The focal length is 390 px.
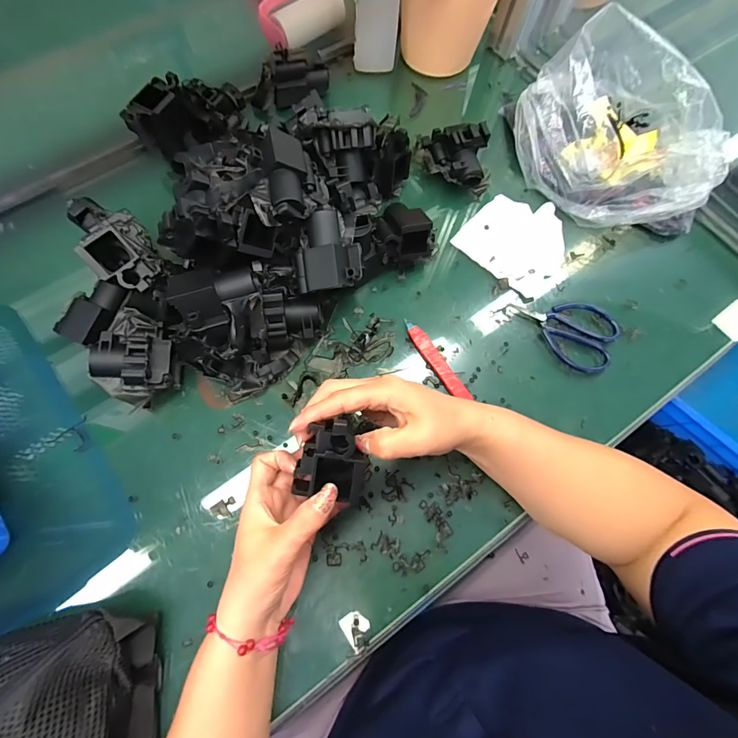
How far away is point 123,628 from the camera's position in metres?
0.298

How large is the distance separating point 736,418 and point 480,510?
1.376m

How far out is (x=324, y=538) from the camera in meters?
0.354

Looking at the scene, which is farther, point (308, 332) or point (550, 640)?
point (308, 332)

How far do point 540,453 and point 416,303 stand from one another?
201 mm

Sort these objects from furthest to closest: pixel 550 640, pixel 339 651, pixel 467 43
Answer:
pixel 467 43 → pixel 339 651 → pixel 550 640

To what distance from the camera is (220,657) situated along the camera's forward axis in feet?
0.845

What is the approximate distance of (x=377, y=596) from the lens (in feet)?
1.125

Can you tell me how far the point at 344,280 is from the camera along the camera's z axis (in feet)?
1.168

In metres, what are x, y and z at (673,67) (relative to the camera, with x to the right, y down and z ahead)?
(0.314, -0.312, 0.408)

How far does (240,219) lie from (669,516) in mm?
415

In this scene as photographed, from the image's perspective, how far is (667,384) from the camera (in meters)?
0.423

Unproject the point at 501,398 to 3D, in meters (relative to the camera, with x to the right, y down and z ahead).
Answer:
(0.134, 0.030, 0.402)

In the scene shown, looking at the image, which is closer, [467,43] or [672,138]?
[672,138]

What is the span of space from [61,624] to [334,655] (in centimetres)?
21.2

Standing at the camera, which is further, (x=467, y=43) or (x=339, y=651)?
(x=467, y=43)

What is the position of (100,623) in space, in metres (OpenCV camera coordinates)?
(-0.203, 0.192, 0.289)

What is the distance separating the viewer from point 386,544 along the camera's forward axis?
0.354m

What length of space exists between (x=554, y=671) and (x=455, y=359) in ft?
0.843

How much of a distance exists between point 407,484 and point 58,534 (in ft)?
1.172

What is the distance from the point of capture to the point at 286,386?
38.9cm

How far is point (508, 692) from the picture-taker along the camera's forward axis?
0.260 meters

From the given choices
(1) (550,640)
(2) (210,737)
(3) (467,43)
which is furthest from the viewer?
(3) (467,43)
